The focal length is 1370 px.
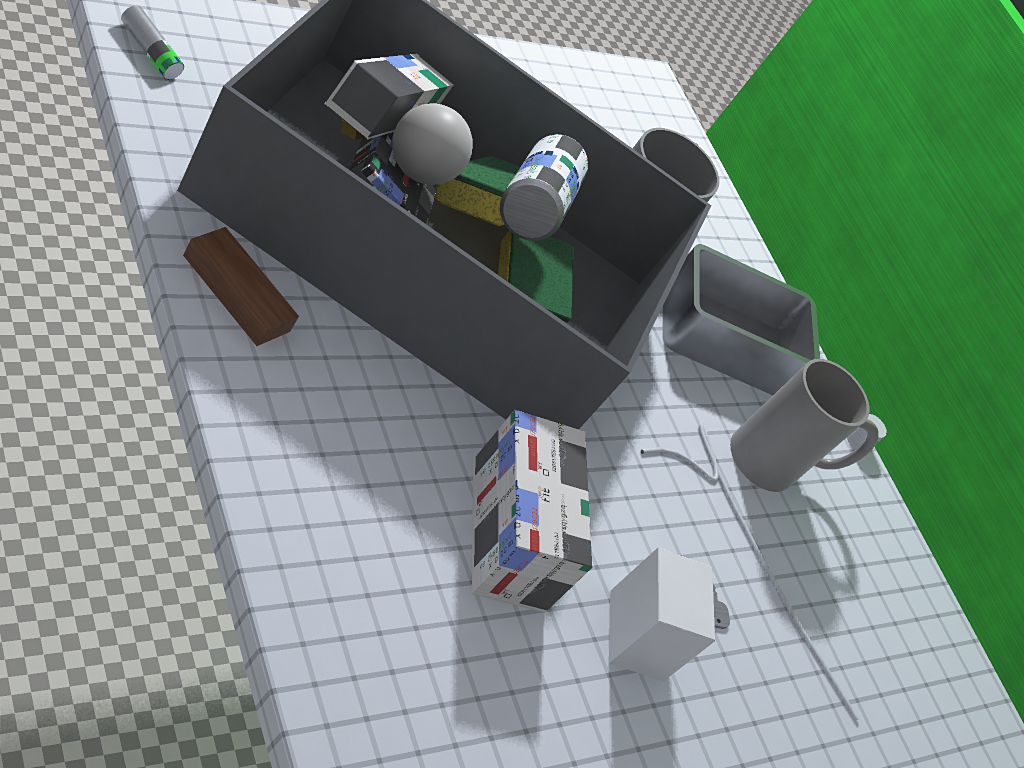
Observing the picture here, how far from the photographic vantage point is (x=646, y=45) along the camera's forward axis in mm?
3222

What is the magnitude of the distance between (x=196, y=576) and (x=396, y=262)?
914 mm

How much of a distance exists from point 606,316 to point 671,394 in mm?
95

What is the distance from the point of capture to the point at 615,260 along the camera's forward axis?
1.325 metres

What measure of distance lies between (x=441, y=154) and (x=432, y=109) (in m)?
0.039

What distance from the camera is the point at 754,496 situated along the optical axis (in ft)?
4.053

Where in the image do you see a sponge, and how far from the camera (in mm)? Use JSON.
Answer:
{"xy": [540, 271], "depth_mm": 1225}

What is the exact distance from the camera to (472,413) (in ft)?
3.711

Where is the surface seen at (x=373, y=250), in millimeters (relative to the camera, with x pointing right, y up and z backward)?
(-109, 106, -1084)

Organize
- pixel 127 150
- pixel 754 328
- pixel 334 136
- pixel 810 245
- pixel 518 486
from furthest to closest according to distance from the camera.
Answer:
pixel 810 245 > pixel 754 328 > pixel 334 136 > pixel 127 150 > pixel 518 486

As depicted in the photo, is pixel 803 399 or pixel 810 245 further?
pixel 810 245

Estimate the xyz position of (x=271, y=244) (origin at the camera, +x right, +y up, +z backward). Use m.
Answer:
(-0.196, 0.114, -1.119)

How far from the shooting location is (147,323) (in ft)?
6.768

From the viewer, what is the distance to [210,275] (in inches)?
42.10

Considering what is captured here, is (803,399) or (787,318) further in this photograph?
(787,318)

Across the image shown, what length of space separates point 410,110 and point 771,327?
46.5 cm

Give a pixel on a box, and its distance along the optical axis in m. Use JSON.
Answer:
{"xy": [386, 92], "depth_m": 1.076}

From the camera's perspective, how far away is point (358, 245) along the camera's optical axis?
1086mm

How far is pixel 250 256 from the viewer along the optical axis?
1116 mm
